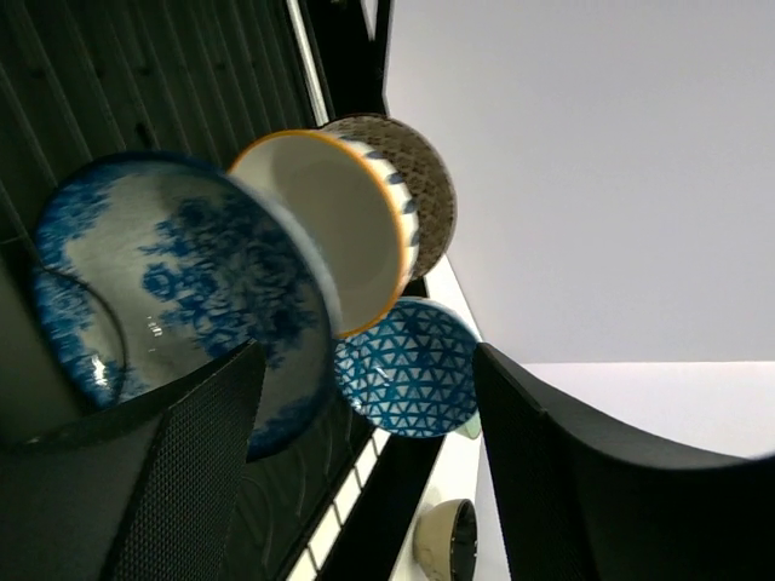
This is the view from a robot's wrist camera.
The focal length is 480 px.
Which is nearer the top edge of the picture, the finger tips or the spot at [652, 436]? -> The finger tips.
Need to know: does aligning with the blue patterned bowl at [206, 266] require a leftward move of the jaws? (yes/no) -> Yes.
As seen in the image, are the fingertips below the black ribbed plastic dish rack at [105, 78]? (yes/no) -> Yes.
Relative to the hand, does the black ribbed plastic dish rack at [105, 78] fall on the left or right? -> left
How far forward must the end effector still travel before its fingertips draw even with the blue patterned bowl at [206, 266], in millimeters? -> 53
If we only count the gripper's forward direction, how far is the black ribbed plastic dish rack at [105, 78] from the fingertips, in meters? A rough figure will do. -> 0.15
